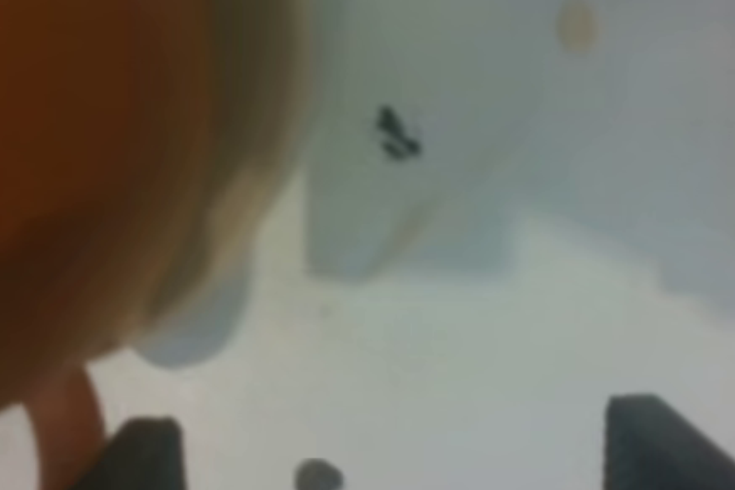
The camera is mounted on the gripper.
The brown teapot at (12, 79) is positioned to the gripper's left.
